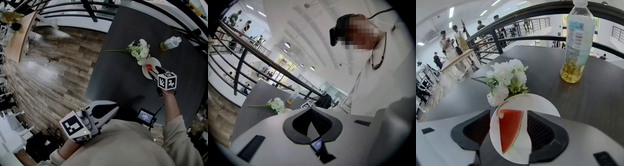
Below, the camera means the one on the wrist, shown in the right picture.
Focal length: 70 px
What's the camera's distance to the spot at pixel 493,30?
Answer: 695 millimetres
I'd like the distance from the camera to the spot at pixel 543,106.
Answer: 154 millimetres
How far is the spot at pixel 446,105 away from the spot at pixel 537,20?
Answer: 5991 millimetres
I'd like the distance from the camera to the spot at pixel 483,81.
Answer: 275 millimetres
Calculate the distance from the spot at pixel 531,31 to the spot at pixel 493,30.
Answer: 4448 millimetres
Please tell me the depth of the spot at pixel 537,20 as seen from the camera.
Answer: 3798 millimetres
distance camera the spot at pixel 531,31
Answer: 3955 millimetres
